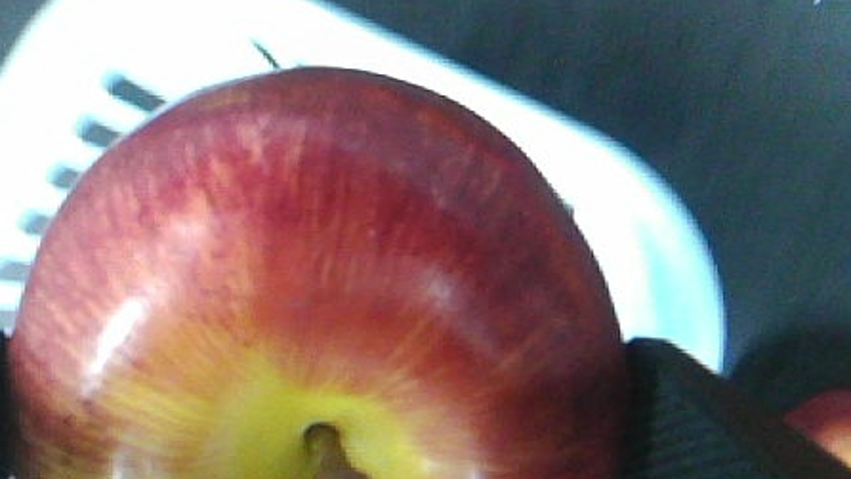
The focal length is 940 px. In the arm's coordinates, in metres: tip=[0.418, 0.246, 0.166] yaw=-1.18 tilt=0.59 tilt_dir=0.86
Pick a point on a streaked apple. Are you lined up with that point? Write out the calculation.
Streaked apple: at (317, 363)
Where the gripper would land: (325, 401)
Gap right in the picture: about 0.005 m
Gap up in the picture: about 0.005 m
Picture right, in the arm's axes = (cos(yaw), sin(yaw)) = (cos(-1.18), sin(-1.18)) = (0.381, -0.925)
Picture up, in the arm's axes = (-sin(yaw), cos(yaw)) = (0.925, 0.381)
Move = gap right * picture right + gap up * picture up = 0.005 * (0.381, -0.925) + 0.005 * (0.925, 0.381) = (0.007, -0.003) m
Goal = tip + move = (0.418, 0.246) + (0.007, -0.003) = (0.425, 0.243) m
Distance to move = sqrt(0.007^2 + (-0.003)^2) = 0.008 m
Lined up (within 0.02 m)? 0.008 < 0.02, so yes
